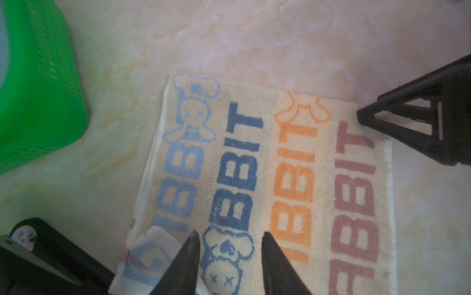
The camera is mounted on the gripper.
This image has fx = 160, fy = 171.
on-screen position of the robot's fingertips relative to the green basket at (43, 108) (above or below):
Below.
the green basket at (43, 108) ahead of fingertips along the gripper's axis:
8.5 cm.
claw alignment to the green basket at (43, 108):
16.3 cm left, 5.2 cm up.
